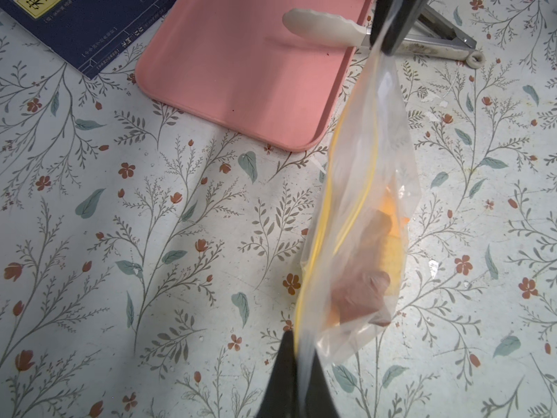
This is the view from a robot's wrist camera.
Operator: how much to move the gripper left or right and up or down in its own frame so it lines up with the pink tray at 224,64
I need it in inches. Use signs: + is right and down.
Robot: -3.3, -4.2
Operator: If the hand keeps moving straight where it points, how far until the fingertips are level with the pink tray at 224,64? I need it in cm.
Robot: 25.3
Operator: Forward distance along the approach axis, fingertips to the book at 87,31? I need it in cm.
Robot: 26.5
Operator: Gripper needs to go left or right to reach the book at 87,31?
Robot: left
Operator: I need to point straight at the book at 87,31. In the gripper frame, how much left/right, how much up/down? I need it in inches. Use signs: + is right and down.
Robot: -9.4, -5.4
